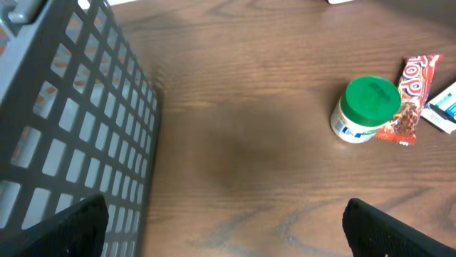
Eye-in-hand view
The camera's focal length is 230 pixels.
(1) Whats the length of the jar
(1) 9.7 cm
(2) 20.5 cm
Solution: (1)
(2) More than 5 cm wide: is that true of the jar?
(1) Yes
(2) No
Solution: (1)
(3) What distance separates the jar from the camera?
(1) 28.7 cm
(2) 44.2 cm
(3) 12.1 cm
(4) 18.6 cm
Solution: (1)
